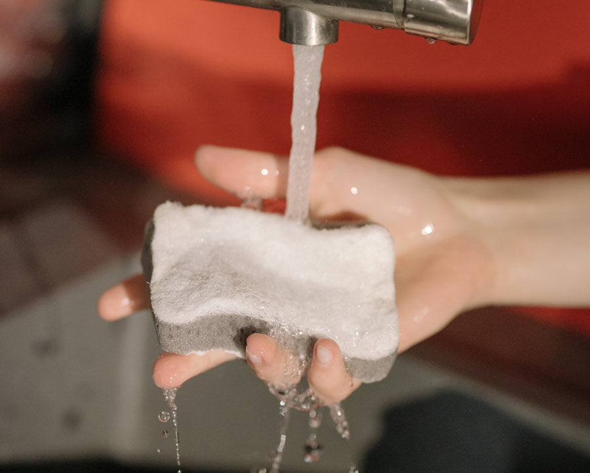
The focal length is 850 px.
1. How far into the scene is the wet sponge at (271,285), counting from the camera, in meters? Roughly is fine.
0.36 meters
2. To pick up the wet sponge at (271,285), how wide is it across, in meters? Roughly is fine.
0.06 meters
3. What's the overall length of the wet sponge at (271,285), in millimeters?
110 millimeters
